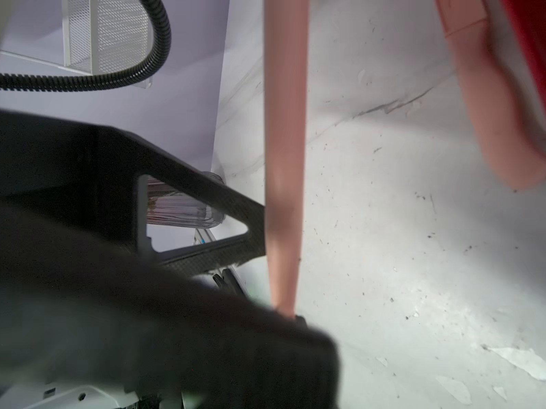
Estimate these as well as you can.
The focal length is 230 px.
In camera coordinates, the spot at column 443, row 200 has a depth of 13.6 centimetres.
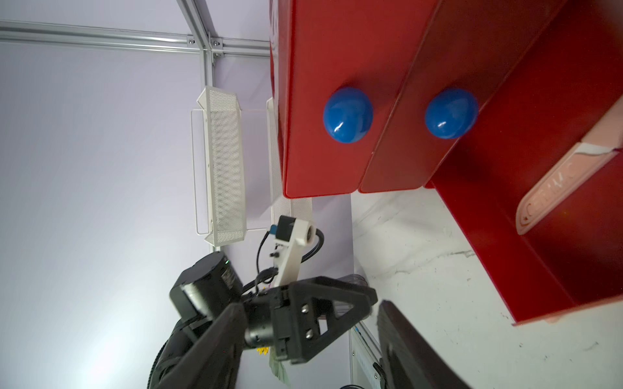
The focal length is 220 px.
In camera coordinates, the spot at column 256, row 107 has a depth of 62.8 centimetres.
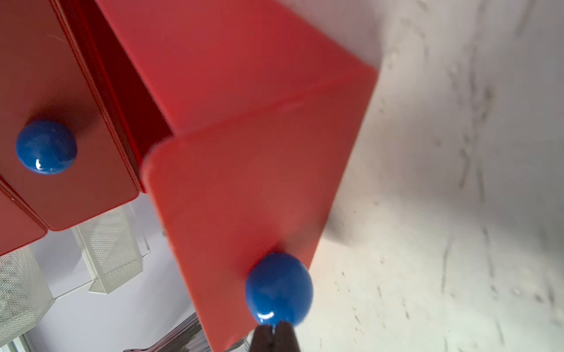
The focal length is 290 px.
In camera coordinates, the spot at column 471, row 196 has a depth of 7.6 centimetres.
